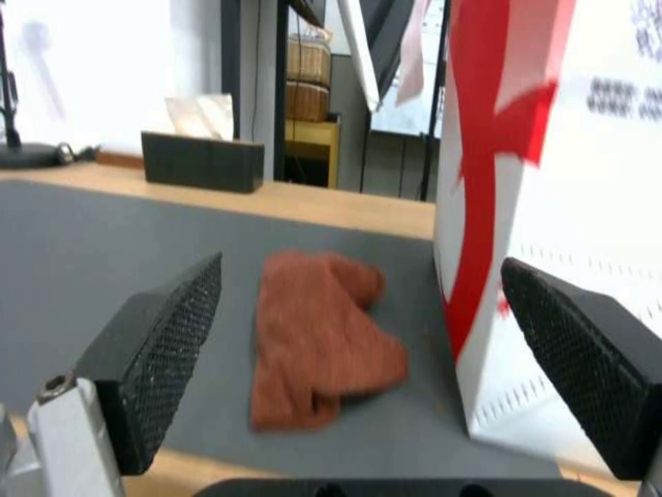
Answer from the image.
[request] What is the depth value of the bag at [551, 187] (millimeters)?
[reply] 175 millimetres.
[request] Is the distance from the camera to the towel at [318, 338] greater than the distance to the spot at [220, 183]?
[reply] Nope.
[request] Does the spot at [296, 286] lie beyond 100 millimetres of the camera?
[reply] Yep.
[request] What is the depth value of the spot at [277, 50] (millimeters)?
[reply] 1257 millimetres.
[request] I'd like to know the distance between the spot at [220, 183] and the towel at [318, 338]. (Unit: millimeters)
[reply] 546 millimetres.
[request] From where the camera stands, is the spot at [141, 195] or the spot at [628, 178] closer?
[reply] The spot at [628, 178].
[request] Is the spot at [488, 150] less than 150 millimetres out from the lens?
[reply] Nope.
